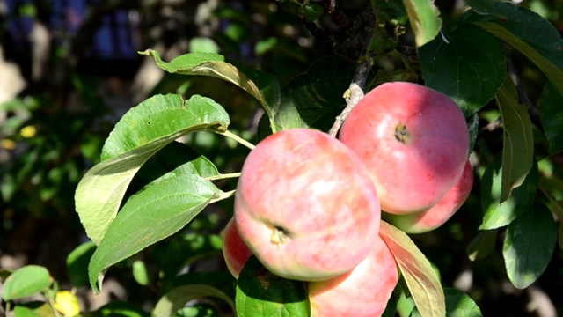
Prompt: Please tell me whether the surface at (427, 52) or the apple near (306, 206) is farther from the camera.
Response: surface at (427, 52)

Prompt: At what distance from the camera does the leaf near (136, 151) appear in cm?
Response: 45.4

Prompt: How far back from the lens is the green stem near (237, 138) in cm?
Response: 48.8

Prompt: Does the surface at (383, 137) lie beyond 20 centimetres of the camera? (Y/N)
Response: Y

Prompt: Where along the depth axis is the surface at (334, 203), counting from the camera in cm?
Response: 41.5

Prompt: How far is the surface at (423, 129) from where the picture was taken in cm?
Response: 44.0

